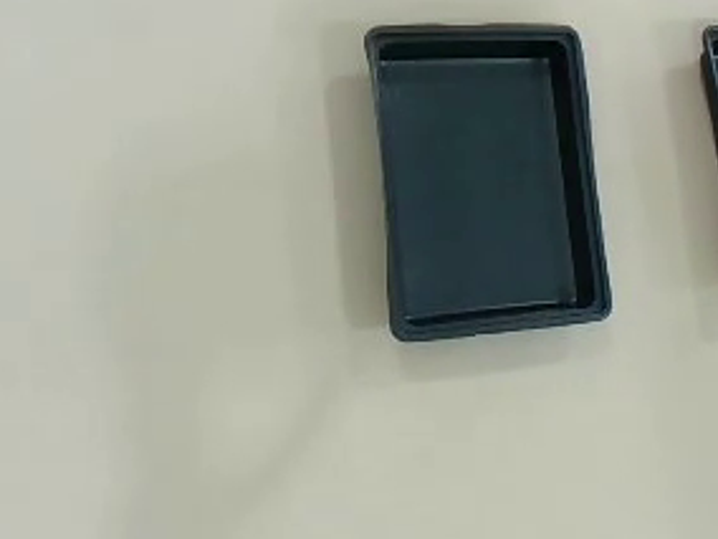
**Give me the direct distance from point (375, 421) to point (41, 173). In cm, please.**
25.6 cm.

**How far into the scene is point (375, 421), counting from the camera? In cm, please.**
55.3 cm.

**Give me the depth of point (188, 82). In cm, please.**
55.4 cm.

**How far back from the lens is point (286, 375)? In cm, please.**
54.8 cm.

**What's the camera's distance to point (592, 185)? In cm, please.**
55.9 cm.

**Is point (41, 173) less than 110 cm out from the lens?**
Yes.

